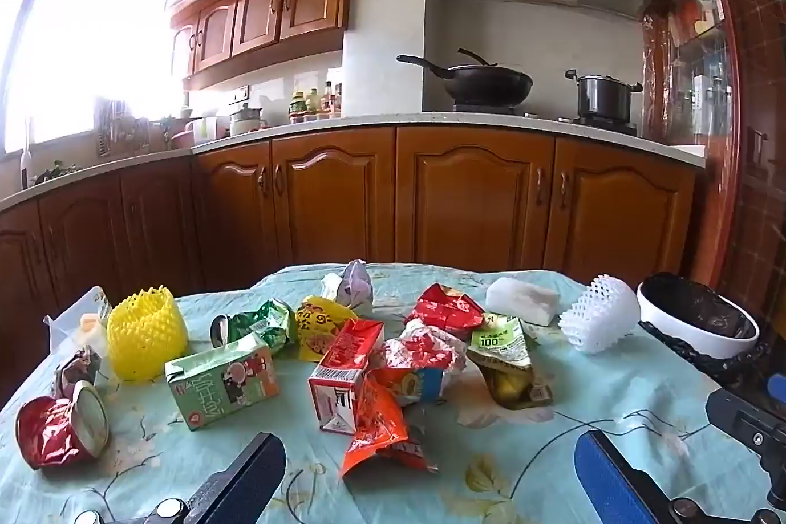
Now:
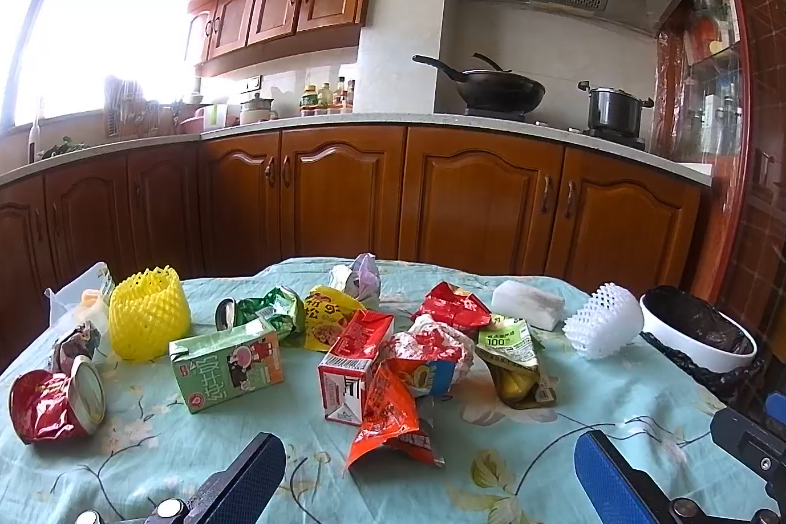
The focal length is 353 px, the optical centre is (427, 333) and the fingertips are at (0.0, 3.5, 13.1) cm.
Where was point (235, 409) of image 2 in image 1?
[233, 424]
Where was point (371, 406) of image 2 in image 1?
[362, 416]
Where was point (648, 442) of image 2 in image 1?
[648, 436]
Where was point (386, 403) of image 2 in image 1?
[376, 413]
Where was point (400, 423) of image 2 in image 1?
[390, 433]
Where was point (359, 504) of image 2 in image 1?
[354, 514]
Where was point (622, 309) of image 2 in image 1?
[617, 301]
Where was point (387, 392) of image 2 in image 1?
[375, 402]
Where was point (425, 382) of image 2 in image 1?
[413, 389]
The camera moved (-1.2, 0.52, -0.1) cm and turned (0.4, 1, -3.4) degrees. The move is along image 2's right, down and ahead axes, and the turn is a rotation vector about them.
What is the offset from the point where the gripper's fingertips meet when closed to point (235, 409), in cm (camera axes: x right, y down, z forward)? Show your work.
Same point in image 1: (233, 424)
Lens distortion: too large to triangulate
Depth by eye ≈ 22.8 cm
Right of the camera ≈ -14.1 cm
Down from the camera ≈ 5.6 cm
From the fingertips = (right, down, depth) - fingertips = (-14.1, 5.6, 22.8) - (0.0, 3.5, 13.1) = (-14.1, 2.1, 9.7) cm
Would the fingertips close on that exact spot? no
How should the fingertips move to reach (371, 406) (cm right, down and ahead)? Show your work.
Same point in image 1: (362, 416)
Lens distortion: small
Without the rotation = (362, 416) rotated by (-0.4, -1, 3.4) degrees = (351, 415)
Disparity in x = 351 - 371 = -20 px
Pixels from centre = 351 - 427 = -76 px
Depth = (focal length · move right - pixels from centre · move ahead) / disparity = (353 · (-1.2) - (-76) · (-0.1)) / (-20) = (-423.6 - 7.6) / (-20) = -431.2 / (-20) = 21.6 cm
Right of the camera ≈ -3.5 cm
Down from the camera ≈ 4.6 cm
From the fingertips = (right, down, depth) - fingertips = (-3.5, 4.6, 21.6) - (0.0, 3.5, 13.1) = (-3.5, 1.1, 8.5) cm
Would the fingertips close on that exact spot? no
